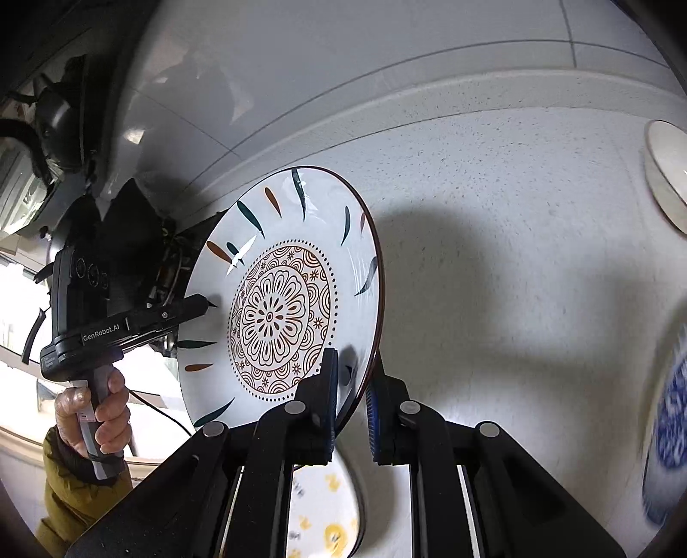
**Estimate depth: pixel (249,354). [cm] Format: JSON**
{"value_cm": 19.1}

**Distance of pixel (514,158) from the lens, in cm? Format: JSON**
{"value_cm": 19.9}

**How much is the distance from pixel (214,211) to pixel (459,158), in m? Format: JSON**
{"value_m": 0.584}

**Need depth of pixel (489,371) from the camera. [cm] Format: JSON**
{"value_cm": 16.8}

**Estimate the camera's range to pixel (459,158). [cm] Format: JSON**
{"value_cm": 23.8}

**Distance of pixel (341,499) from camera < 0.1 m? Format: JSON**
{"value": false}

